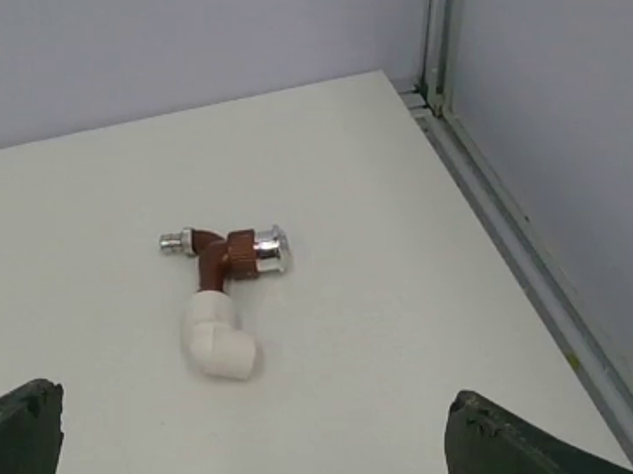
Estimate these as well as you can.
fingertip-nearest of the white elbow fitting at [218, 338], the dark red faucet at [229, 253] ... the white elbow fitting
